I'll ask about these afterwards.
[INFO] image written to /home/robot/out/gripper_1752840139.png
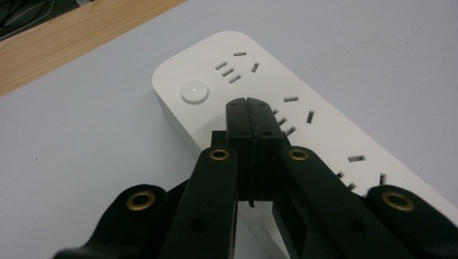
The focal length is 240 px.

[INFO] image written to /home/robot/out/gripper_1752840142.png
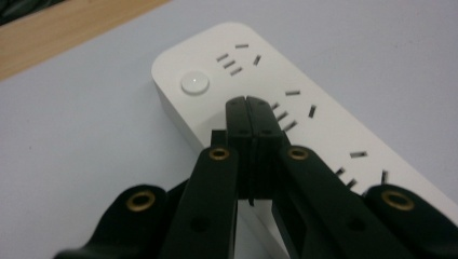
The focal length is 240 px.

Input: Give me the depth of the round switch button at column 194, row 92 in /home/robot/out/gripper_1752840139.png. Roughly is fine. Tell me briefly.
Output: The round switch button at column 194, row 92 in /home/robot/out/gripper_1752840139.png sits about 5 inches away.
